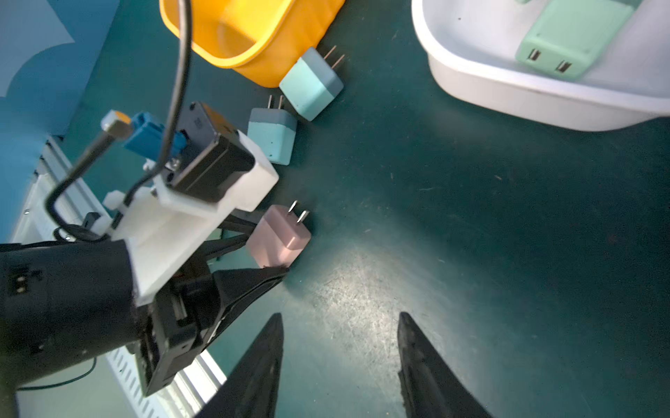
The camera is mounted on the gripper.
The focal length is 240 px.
Relative to my fingertips, how far to the side is the yellow tray at pixel <290, 54>? 4.5cm to the left
In the tool frame, what's the up-or-down component of the offset to the yellow tray at pixel <290, 54> from the tool axis? 10.2cm up
How far away along the pointing direction is the yellow tray at pixel <290, 54> from the gripper fingertips? approximately 17.5cm
